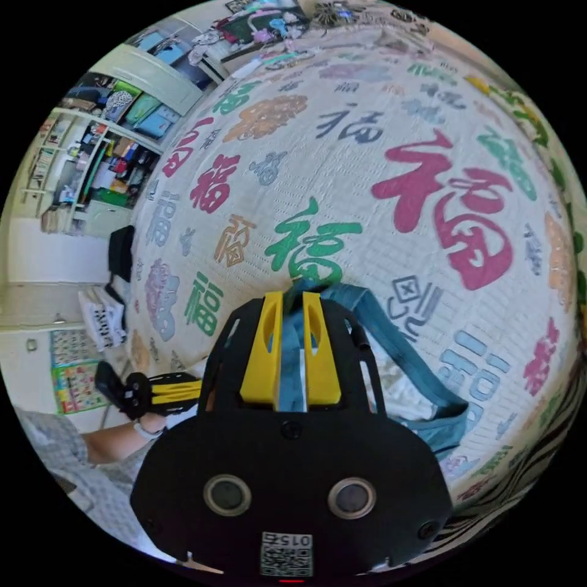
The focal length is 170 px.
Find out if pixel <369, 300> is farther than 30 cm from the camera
nope

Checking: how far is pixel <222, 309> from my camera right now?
24.8 cm

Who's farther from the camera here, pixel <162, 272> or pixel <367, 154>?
pixel <162, 272>

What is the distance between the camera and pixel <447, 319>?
13.9 cm

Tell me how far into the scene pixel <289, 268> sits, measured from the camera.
20.2 cm

